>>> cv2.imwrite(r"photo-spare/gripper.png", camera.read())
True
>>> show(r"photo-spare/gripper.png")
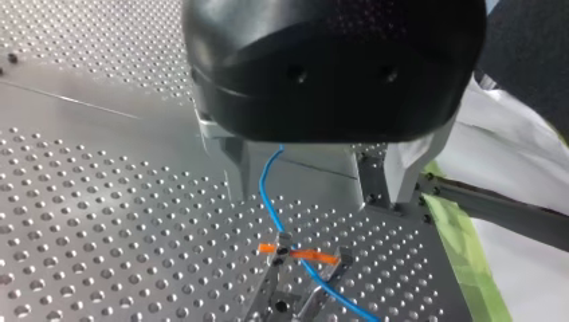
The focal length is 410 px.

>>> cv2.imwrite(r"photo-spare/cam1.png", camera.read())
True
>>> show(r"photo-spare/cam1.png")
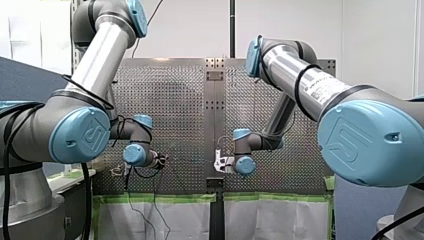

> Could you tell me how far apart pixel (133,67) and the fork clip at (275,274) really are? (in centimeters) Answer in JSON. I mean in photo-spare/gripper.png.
{"result_cm": 44.4}
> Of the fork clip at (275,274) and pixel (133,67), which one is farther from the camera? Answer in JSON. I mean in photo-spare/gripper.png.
{"result": "pixel (133,67)"}
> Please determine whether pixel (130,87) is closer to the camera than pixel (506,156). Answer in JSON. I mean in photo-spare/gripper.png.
{"result": true}
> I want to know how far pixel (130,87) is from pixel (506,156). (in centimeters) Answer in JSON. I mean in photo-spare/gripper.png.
{"result_cm": 60.0}
